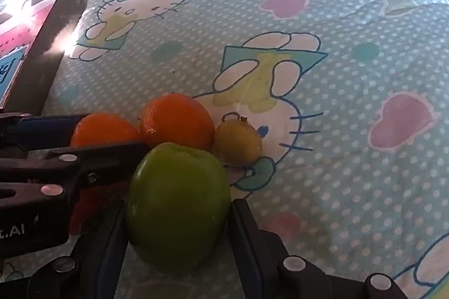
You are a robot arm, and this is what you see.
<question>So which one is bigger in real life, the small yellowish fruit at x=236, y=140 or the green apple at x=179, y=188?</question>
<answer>the green apple</answer>
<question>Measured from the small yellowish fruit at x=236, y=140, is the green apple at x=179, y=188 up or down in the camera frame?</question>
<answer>down</answer>
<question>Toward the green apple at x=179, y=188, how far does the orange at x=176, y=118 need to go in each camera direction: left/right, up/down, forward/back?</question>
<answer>right by 0.1 cm, down by 2.5 cm, back by 3.7 cm</answer>
